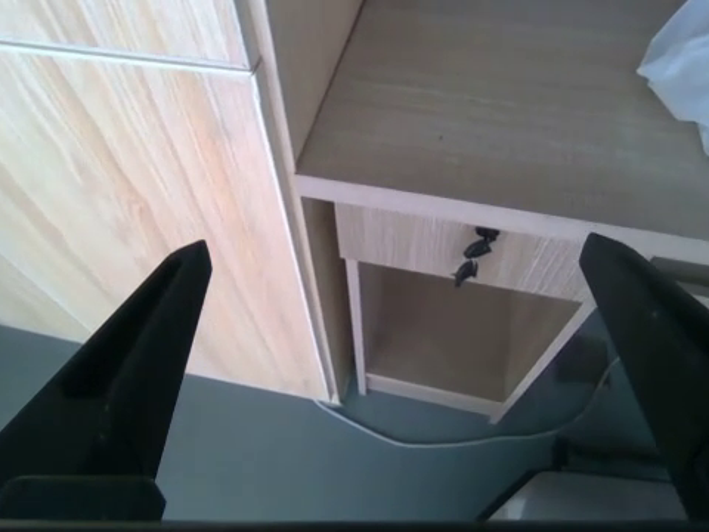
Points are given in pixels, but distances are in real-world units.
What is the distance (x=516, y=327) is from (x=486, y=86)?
0.553 metres

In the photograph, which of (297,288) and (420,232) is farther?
(297,288)

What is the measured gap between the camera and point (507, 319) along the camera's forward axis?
1.000 metres

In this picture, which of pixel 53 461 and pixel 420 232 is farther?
pixel 420 232

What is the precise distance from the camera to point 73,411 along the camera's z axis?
0.075 meters

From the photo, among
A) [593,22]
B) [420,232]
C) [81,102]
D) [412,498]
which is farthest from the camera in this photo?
[412,498]

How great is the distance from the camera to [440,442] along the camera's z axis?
99.5 cm

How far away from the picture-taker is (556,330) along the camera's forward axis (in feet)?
2.143

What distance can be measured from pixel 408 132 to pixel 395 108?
34 millimetres

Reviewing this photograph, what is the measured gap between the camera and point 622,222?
15.47 inches

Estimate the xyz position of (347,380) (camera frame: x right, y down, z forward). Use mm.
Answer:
(-15, 246, 1028)

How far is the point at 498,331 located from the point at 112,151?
0.796 metres

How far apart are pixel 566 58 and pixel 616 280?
0.480m

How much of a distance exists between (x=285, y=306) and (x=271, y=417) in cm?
49.5

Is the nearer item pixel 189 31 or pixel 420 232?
pixel 189 31

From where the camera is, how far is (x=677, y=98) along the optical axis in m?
0.420

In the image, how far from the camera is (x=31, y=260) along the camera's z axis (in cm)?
65.4

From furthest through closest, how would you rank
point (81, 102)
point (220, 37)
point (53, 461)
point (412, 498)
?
point (412, 498), point (81, 102), point (220, 37), point (53, 461)

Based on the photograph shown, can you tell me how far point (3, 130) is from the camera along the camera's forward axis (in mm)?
426

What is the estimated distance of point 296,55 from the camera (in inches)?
14.77

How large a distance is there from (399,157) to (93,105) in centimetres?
25.5

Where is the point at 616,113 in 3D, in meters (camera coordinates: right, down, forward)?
(0.249, -0.145, 0.461)

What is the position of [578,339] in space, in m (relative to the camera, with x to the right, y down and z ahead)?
(0.512, 0.168, 1.103)
